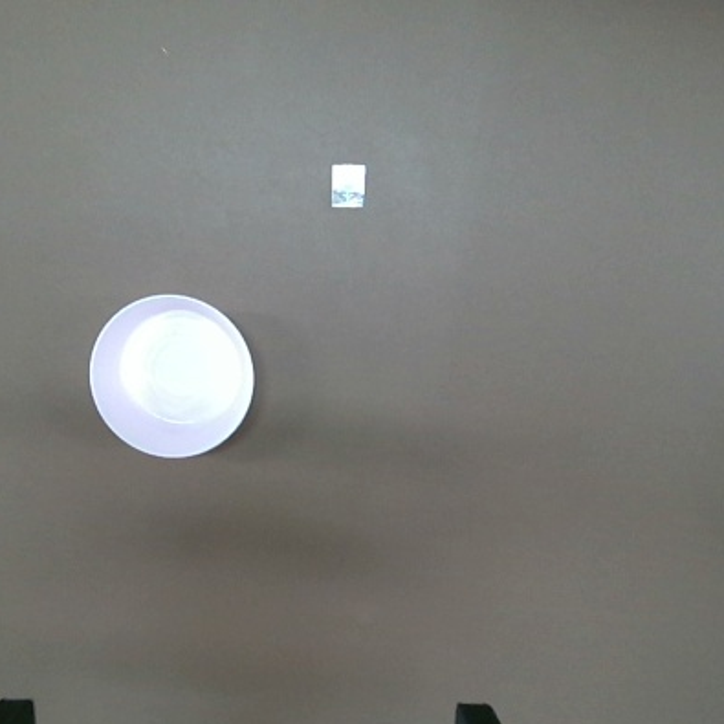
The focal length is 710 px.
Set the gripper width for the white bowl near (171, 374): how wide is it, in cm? 12.4 centimetres.
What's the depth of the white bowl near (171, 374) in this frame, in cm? 55.6 centimetres.
